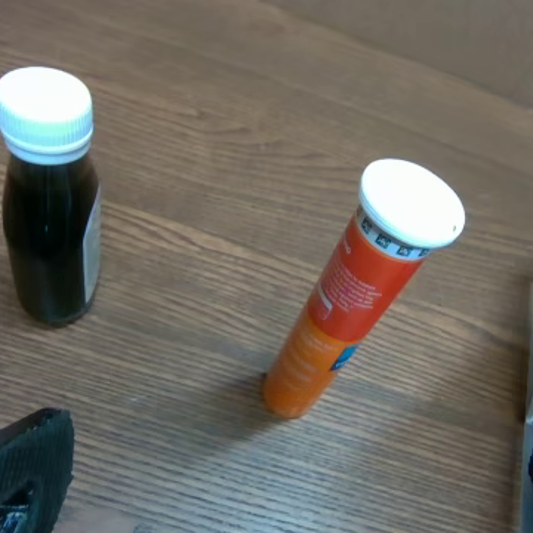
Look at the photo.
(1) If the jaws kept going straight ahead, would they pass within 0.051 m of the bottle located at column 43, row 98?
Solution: no
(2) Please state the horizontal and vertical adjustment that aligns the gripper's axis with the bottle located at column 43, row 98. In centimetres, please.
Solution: The gripper should go 8.4 cm left and 5.3 cm up.
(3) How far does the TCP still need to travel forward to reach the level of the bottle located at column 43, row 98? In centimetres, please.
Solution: 9.5 cm more.
